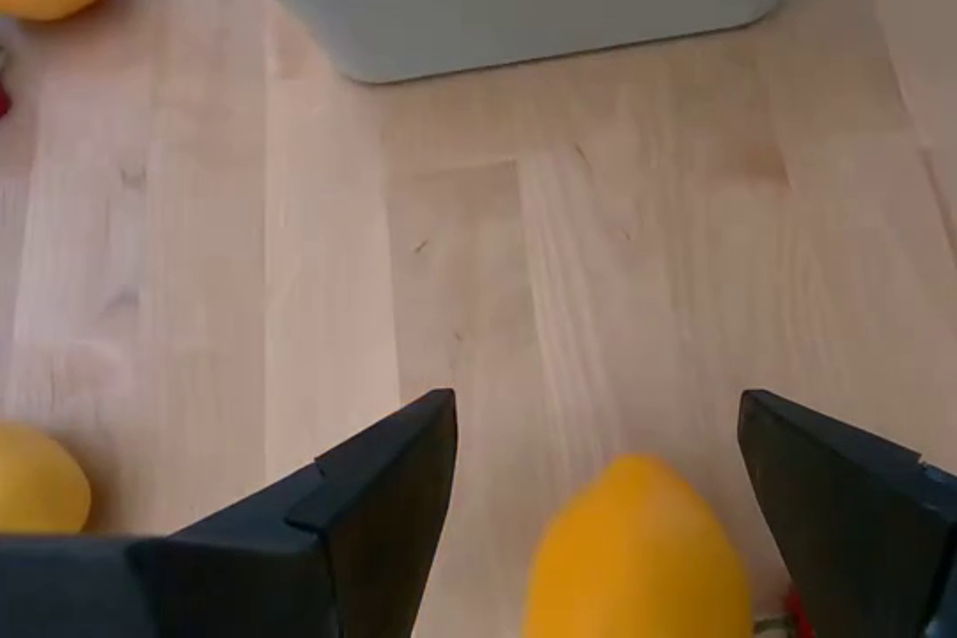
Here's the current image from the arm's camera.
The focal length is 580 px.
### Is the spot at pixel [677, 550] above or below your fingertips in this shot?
Below

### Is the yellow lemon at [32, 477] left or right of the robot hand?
Left

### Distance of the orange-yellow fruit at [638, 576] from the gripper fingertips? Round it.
4 centimeters

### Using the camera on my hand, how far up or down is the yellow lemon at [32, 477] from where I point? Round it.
Down: 4 centimeters

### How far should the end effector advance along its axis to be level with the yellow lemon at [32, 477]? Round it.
4 centimeters

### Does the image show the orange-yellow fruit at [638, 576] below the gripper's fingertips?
Yes

